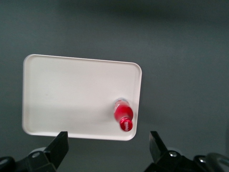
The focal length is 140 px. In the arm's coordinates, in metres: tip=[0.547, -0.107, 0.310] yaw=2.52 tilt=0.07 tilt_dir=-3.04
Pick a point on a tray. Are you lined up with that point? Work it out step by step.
Tray: pixel (71, 93)
Where the gripper would land: (108, 94)
Error right in the picture ≈ -0.120 m
Error up in the picture ≈ 0.008 m
Picture right, in the arm's axes = (cos(yaw), sin(yaw)) = (cos(2.52), sin(2.52)) = (-0.813, 0.582)
Picture up, in the arm's axes = (-sin(yaw), cos(yaw)) = (-0.582, -0.813)
Move = error right * picture right + error up * picture up = -0.120 * (-0.813, 0.582) + 0.008 * (-0.582, -0.813) = (0.093, -0.076) m
Goal = tip + move = (0.547, -0.107) + (0.093, -0.076) = (0.640, -0.183) m
Distance to move = sqrt(0.093^2 + (-0.076)^2) = 0.120 m
Lined up (within 0.02 m)? 0.120 >= 0.02, so no
